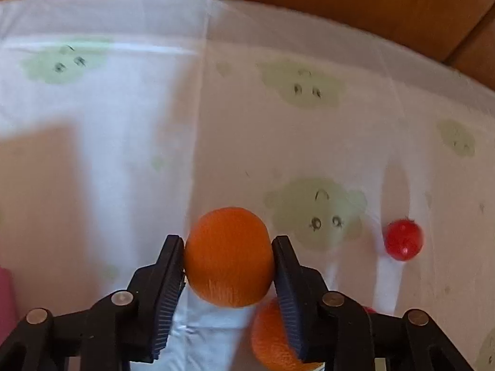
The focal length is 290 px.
If a scanner bar swept this photo starting at its right side, which would it pass over later, the small red tomato near (403, 237) or the orange near (229, 266)?
the orange

To centre the small red tomato near (403, 237) in the shot, which way should the camera pan, right or left?
right

